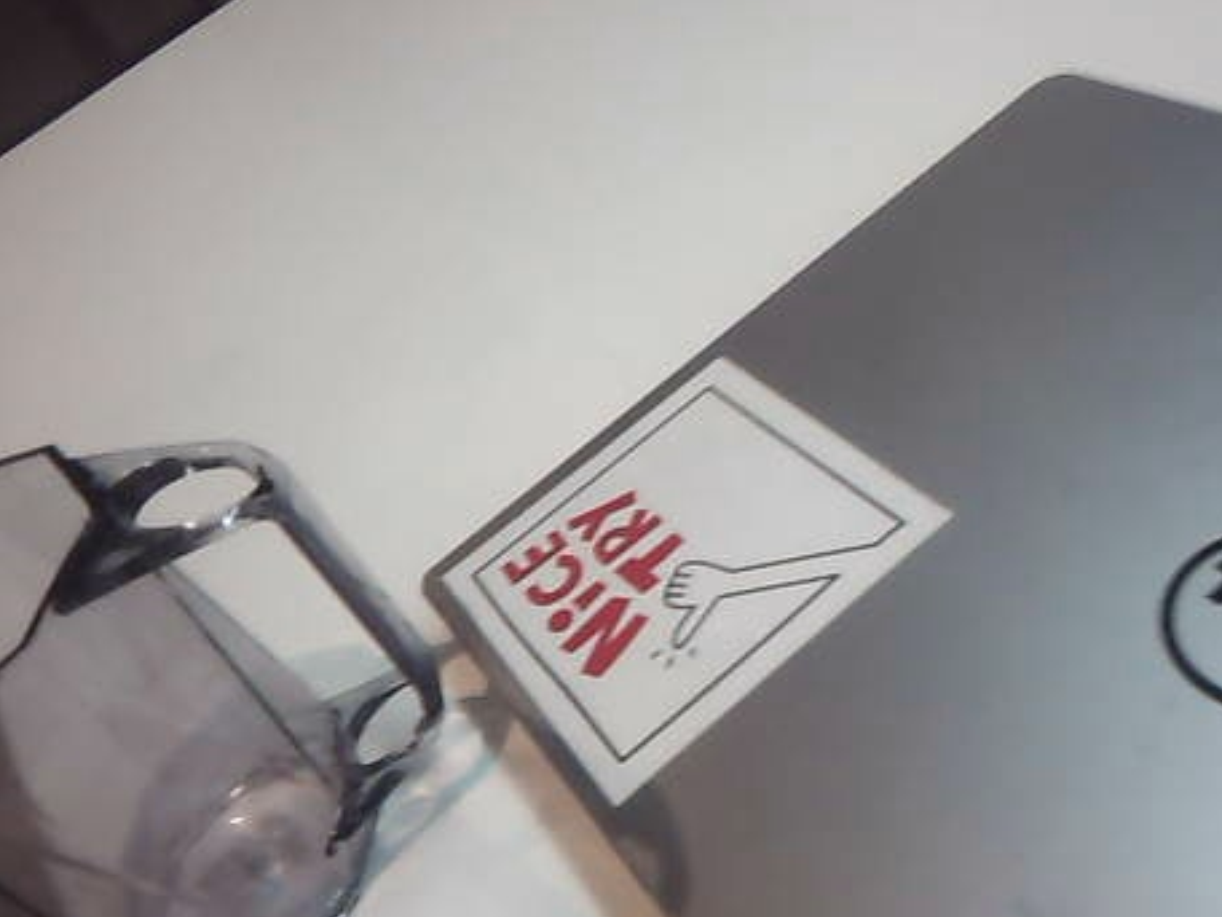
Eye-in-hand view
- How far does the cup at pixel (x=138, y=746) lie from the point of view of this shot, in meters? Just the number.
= 0.227
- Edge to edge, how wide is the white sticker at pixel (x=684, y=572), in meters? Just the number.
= 0.092
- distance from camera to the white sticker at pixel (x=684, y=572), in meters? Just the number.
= 0.271
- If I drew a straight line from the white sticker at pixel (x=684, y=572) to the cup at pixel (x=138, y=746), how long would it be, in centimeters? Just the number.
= 11.3
